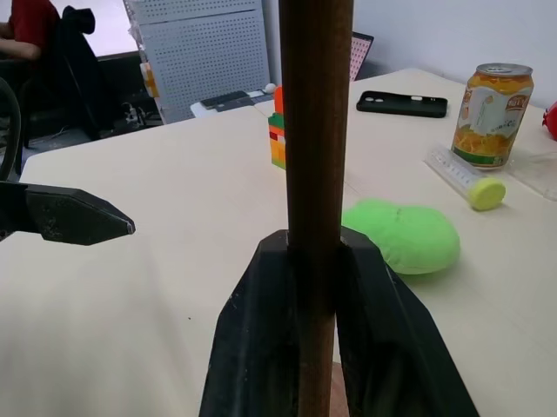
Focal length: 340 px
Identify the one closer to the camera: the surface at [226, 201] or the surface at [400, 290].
That's the surface at [400, 290].
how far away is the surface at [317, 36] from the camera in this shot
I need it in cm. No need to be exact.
I'd estimate 6 centimeters.
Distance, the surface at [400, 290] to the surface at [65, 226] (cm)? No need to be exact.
About 15 centimeters apart.
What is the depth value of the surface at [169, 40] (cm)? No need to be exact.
118 centimeters, roughly.
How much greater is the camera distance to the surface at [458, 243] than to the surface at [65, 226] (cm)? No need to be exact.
The surface at [458, 243] sits 11 centimeters further back.
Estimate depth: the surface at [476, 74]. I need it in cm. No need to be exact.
Maybe 37 centimeters.
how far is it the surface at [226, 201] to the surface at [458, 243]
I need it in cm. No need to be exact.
I'd say 24 centimeters.
